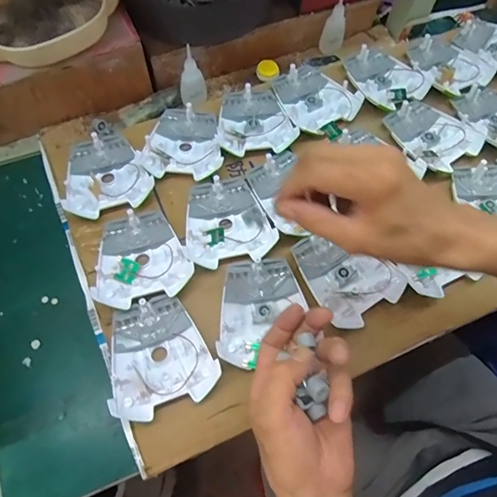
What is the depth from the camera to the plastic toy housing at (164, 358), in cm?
38.8
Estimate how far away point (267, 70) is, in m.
0.560
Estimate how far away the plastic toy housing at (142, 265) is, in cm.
43.4
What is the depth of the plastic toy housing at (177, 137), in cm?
49.9
